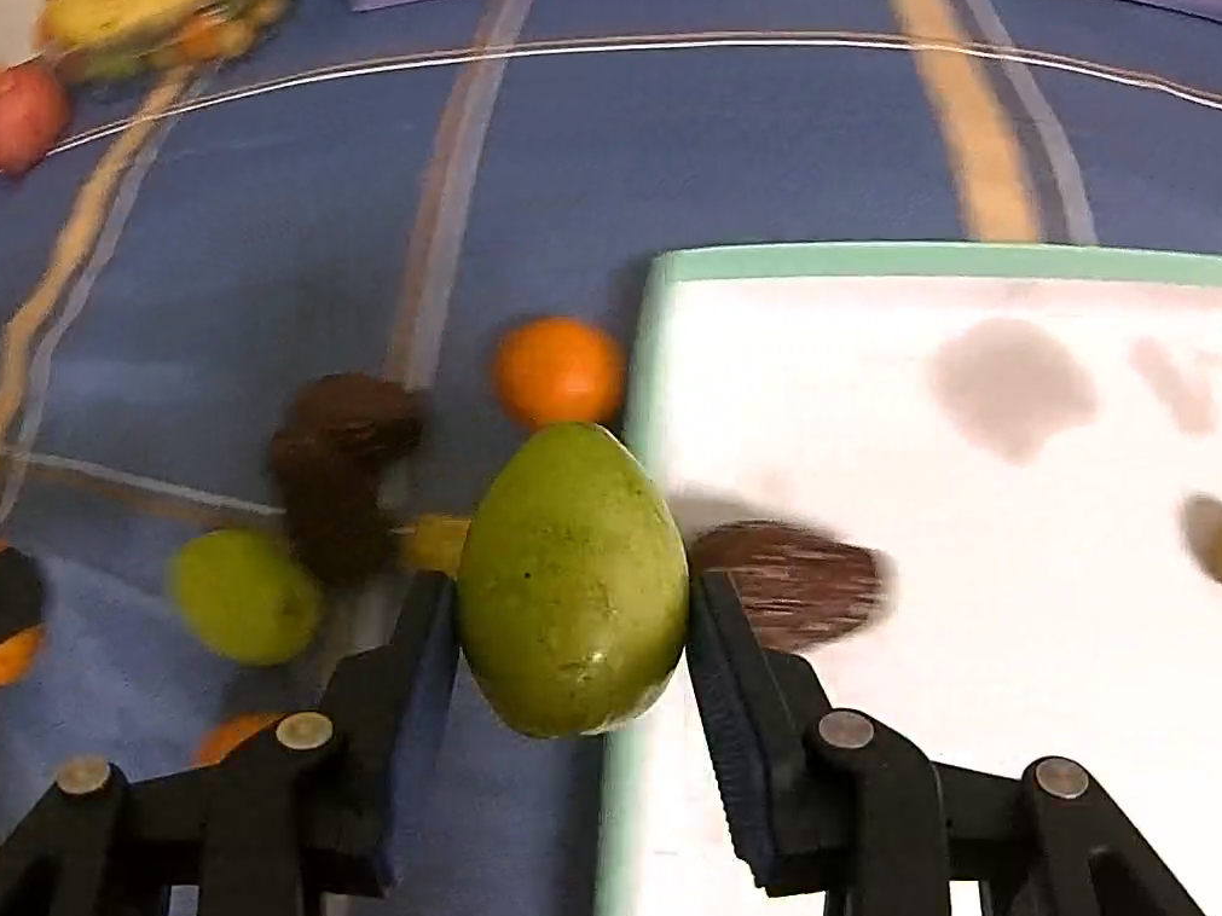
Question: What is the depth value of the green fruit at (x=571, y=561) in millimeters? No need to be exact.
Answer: 106 mm

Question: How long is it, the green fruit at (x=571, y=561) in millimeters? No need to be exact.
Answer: 50 mm

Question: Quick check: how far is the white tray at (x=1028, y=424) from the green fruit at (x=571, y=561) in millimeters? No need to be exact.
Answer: 168 mm

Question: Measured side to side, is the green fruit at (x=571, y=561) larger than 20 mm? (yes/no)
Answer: yes

